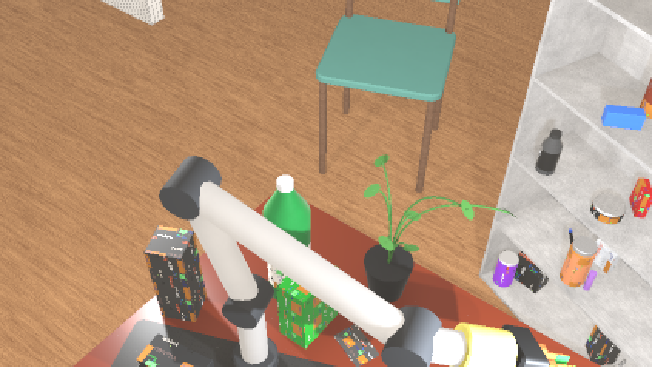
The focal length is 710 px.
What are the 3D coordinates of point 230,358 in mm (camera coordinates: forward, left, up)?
(1362, 184, -339)

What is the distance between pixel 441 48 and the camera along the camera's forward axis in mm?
2543

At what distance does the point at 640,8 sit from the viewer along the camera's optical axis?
4.985 ft

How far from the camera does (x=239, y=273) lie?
114.9 centimetres

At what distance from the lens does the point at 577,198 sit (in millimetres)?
1874

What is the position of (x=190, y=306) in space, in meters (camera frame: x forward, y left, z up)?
(1.384, 0.264, -0.240)

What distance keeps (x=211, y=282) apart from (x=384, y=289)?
0.367 metres

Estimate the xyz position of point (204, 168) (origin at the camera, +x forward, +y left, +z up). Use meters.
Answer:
(1.052, 0.178, 0.020)

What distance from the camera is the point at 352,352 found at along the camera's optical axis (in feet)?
4.497

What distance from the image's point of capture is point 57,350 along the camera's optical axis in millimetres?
2177

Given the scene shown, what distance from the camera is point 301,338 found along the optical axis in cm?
135.9

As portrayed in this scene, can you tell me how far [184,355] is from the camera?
1.286 metres

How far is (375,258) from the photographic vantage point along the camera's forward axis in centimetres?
142.5
